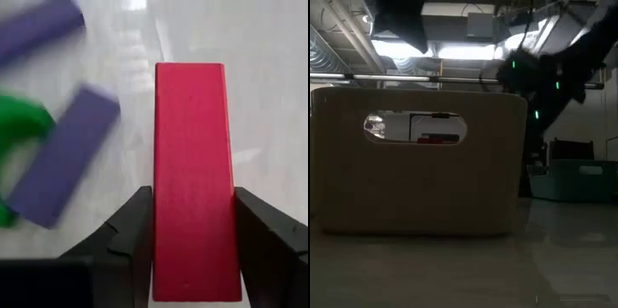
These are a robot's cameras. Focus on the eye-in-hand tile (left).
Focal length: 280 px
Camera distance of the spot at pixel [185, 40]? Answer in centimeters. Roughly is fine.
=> 19cm
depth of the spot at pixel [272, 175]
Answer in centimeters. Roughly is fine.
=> 16cm
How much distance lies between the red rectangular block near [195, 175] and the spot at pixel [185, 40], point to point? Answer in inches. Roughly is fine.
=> 5in
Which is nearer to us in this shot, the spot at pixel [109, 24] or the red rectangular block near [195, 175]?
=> the red rectangular block near [195, 175]
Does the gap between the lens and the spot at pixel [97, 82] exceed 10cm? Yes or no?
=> yes
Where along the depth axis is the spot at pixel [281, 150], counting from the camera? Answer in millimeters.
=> 167mm
